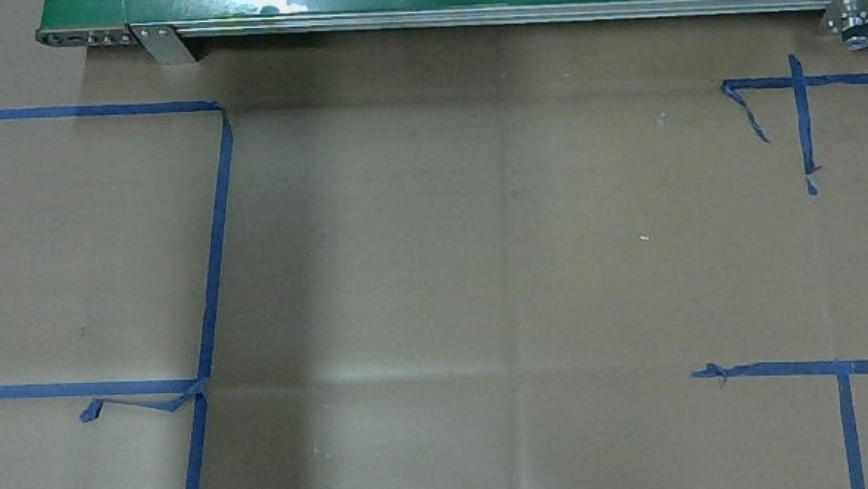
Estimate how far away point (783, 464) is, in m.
0.75
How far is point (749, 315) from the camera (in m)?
0.80
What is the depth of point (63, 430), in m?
0.79
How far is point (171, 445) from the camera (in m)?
0.78
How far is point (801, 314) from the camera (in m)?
0.80
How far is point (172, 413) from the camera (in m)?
0.79
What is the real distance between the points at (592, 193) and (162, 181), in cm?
36.2
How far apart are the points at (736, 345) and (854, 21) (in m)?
0.29
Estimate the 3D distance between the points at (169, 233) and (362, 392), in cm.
21.2
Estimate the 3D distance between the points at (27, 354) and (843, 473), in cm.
62.9
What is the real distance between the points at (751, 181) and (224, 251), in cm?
43.5
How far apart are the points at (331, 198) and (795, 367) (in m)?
0.39
